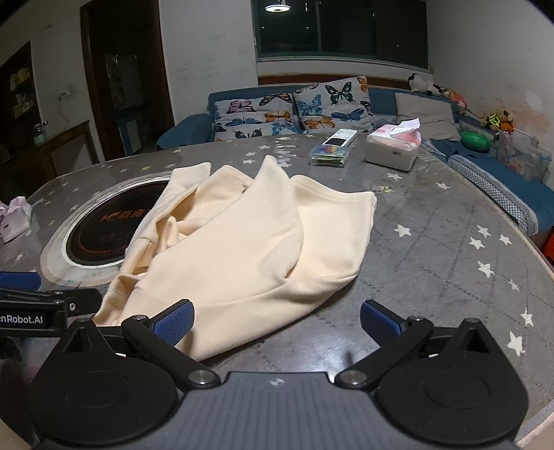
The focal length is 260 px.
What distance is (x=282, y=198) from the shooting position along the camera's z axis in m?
0.280

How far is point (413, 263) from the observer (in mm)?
228

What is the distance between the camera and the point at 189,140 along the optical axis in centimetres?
138.2

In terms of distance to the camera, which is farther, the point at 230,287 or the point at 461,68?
the point at 461,68

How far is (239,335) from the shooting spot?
0.168m

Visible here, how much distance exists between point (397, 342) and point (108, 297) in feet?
0.645

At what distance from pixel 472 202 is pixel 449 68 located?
2.874m

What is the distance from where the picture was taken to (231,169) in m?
0.356

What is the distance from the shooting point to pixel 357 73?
217.4 cm

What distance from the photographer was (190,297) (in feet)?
0.553

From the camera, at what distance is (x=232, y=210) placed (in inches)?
10.55

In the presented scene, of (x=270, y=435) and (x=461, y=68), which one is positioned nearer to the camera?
(x=270, y=435)

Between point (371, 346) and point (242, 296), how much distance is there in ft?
0.334

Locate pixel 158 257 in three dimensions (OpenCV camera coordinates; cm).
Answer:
(-9.0, 1.4, 17.8)

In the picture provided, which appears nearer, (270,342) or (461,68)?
(270,342)

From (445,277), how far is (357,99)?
1.987 m

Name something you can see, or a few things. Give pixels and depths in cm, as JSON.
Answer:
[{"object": "star-print table", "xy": [433, 242], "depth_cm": 25.0}, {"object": "cream sweatshirt", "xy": [242, 242], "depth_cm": 22.9}]

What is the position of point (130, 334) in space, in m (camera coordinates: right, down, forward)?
(-0.052, 0.033, 0.074)
